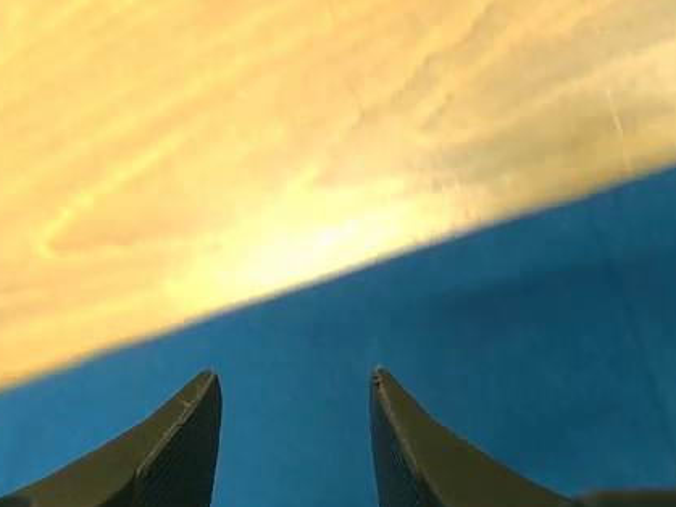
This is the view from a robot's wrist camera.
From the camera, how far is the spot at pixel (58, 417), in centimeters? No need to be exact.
28
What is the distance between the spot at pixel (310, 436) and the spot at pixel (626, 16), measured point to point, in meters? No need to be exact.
0.17
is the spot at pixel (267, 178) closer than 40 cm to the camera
Yes.
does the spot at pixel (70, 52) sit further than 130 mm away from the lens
Yes.
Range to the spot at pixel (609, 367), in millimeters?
183
